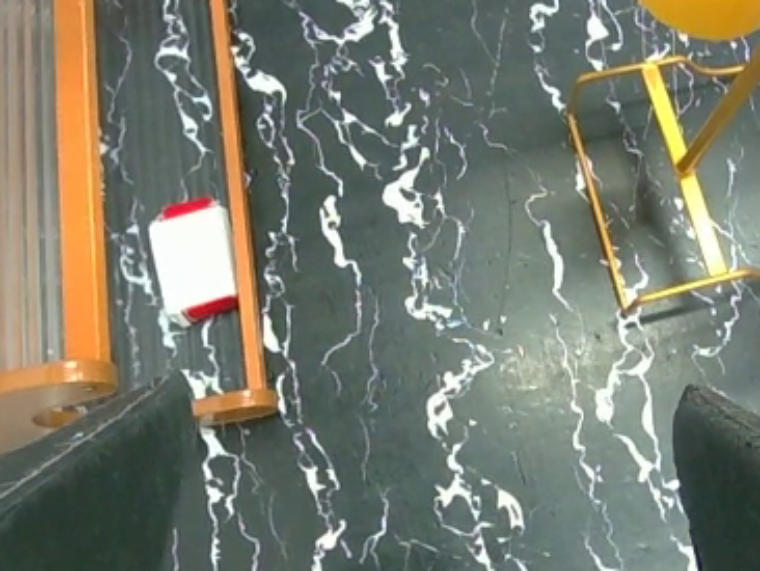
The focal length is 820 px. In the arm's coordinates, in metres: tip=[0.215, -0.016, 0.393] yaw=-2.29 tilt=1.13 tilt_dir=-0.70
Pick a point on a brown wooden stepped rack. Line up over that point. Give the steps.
Brown wooden stepped rack: pixel (7, 179)
Spot straight below the gripper: (460, 479)
Gap right in the image ~ -0.237 m
Gap up in the image ~ 0.146 m
Image right, in the arm's axes = (cos(yaw), sin(yaw)) = (cos(-2.29), sin(-2.29)) = (-0.659, -0.752)
Image up, in the arm's axes = (-sin(yaw), cos(yaw)) = (0.752, -0.659)
Move = gap right * image right + gap up * image up = -0.237 * (-0.659, -0.752) + 0.146 * (0.752, -0.659) = (0.266, 0.082) m
New position = tip + move = (0.215, -0.016) + (0.266, 0.082) = (0.481, 0.066) m
Length of the move = sqrt(0.266**2 + 0.082**2) = 0.278 m
Lined up to begin with (within 0.02 m)? 0.278 >= 0.02, so no
